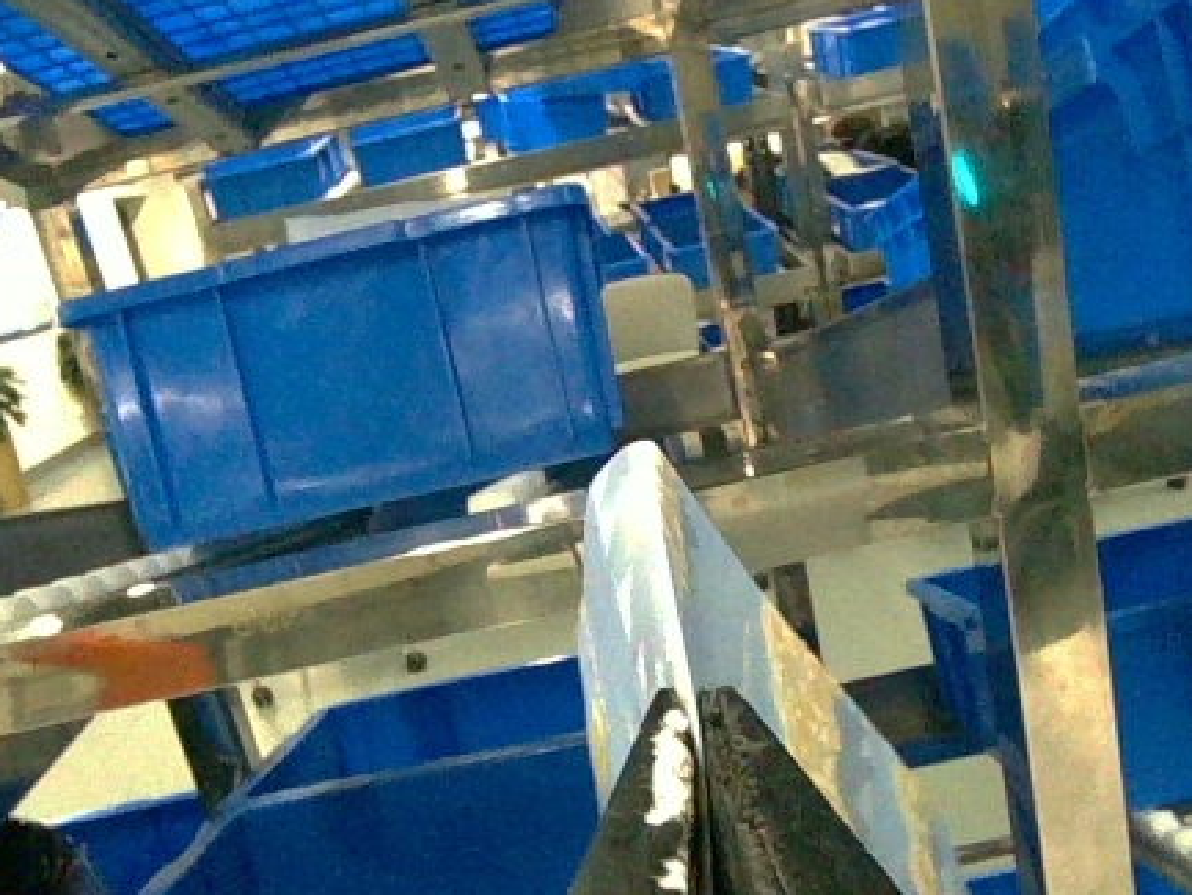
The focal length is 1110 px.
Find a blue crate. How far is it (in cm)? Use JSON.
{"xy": [386, 362], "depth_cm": 72.5}
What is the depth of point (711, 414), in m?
1.164
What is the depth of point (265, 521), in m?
0.737
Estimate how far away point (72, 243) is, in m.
1.091
